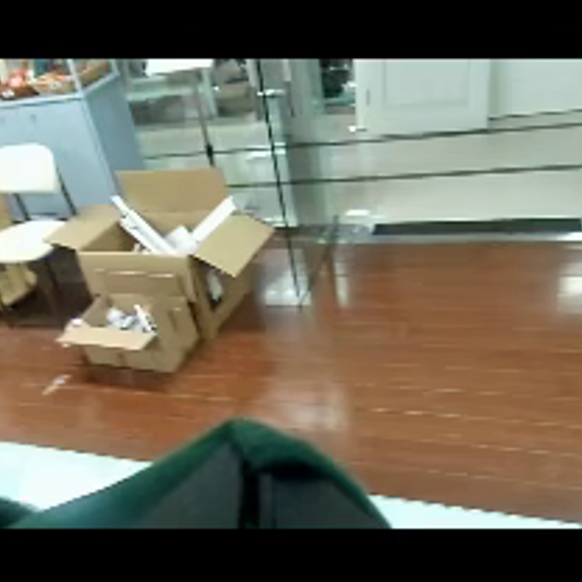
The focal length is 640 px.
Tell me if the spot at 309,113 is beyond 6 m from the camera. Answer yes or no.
no

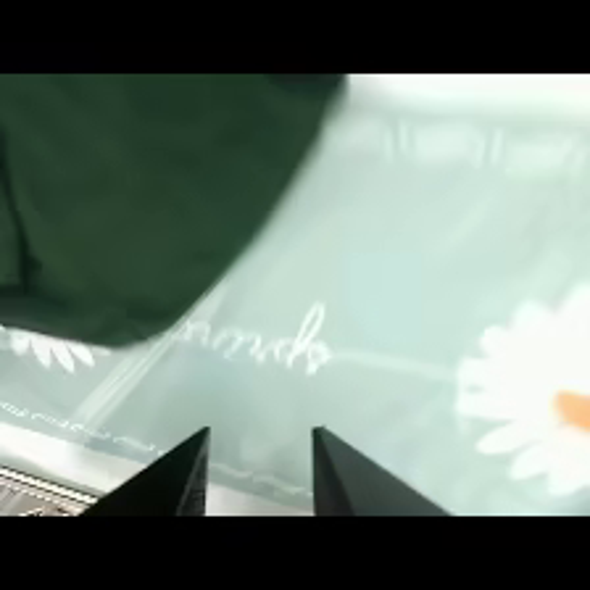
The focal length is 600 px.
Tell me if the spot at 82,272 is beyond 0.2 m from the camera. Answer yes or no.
yes

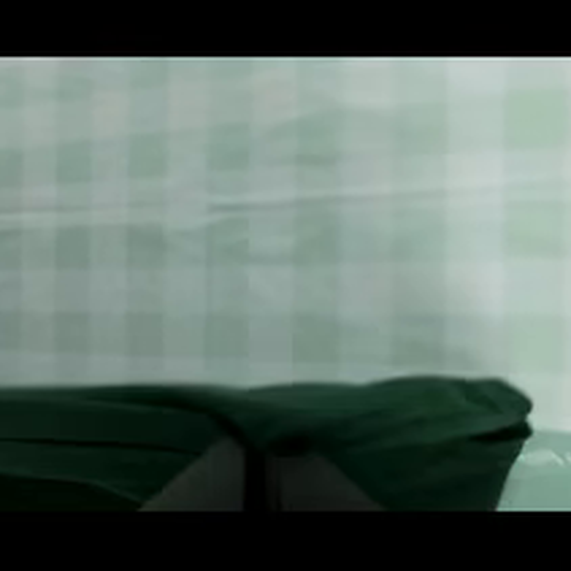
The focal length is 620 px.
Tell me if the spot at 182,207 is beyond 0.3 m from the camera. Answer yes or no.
yes

